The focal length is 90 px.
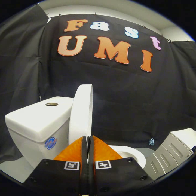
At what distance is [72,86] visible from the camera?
1.04 meters

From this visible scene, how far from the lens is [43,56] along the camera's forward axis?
32.96 inches

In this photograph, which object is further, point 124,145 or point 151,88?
point 124,145

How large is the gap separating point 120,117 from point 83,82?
70.7 centimetres

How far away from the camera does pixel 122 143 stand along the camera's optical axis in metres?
1.24

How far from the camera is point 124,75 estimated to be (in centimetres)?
100.1

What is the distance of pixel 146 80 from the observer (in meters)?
1.02

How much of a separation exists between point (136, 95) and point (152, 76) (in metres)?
0.40

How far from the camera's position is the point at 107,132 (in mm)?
1192

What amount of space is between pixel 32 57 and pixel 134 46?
1.29m

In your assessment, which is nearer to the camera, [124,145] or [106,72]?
[106,72]

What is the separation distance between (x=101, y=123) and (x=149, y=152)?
3.505ft

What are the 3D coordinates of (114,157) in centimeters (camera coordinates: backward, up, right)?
(-7.5, -7.7, 2.2)

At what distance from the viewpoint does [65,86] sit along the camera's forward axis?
1.04 metres

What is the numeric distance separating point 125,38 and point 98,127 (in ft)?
4.85

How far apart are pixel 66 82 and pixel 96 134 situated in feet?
3.16

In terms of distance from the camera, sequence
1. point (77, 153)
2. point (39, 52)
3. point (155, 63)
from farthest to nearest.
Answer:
1. point (155, 63)
2. point (39, 52)
3. point (77, 153)

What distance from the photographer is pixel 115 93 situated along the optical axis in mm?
1048

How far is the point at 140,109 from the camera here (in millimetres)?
1103

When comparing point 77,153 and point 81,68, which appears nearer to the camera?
point 77,153

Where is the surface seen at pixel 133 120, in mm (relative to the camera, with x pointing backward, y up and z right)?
(-1141, -369, 516)

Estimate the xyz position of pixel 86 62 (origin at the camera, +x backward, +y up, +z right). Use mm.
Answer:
(-947, 485, -128)

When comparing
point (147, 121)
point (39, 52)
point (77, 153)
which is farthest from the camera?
point (147, 121)
